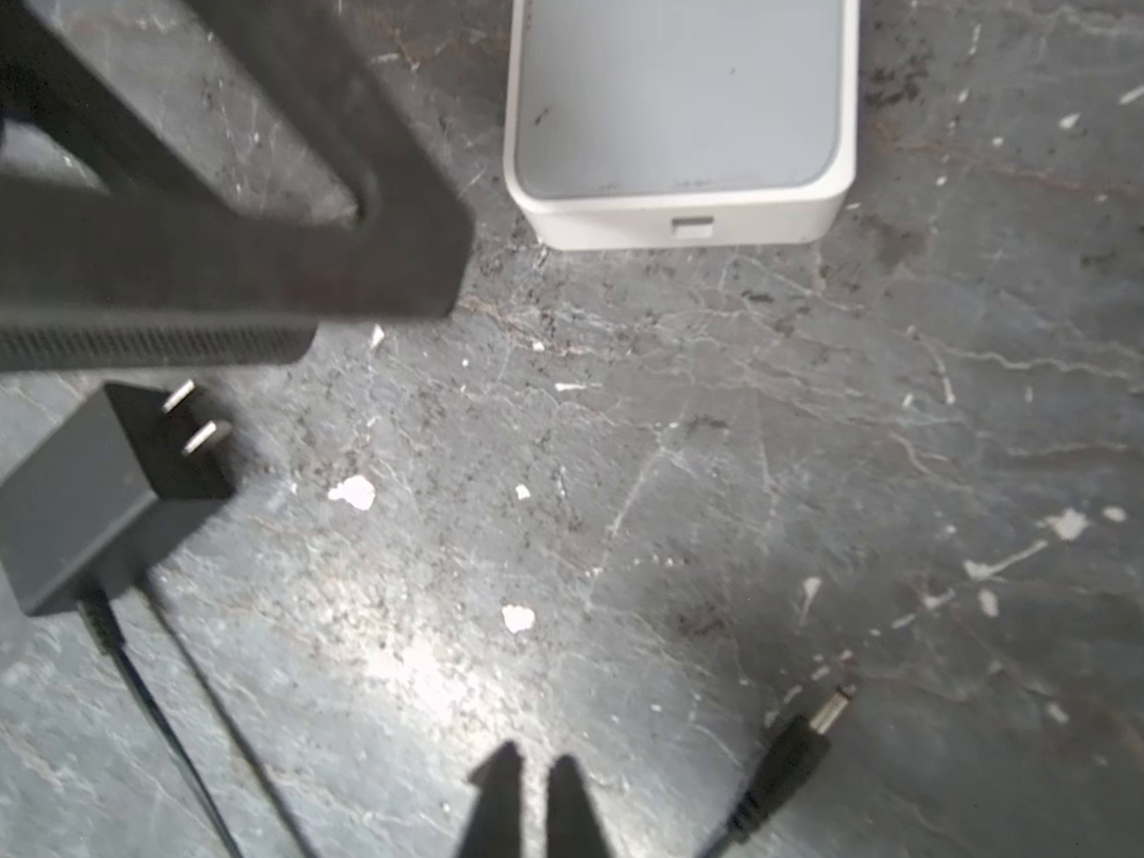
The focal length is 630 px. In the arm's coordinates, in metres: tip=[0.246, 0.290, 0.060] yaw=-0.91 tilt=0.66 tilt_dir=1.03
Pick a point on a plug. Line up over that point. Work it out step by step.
Plug: at (120, 482)
Spot straight below the gripper: (590, 693)
Offset right in the image: about -0.109 m
Offset up in the image: about 0.045 m
Image right, in the arm's axes = (cos(yaw), sin(yaw)) = (cos(-0.91), sin(-0.91)) = (0.614, -0.790)
Image up, in the arm's axes = (-sin(yaw), cos(yaw)) = (0.790, 0.614)
Move = offset right * image right + offset up * image up = -0.109 * (0.614, -0.790) + 0.045 * (0.790, 0.614) = (-0.031, 0.114) m
Target = tip + move = (0.246, 0.290) + (-0.031, 0.114) = (0.215, 0.404) m
Length of the move = sqrt((-0.031)^2 + 0.114^2) = 0.118 m
Already lined up (within 0.02 m)? 0.118 >= 0.02, so no
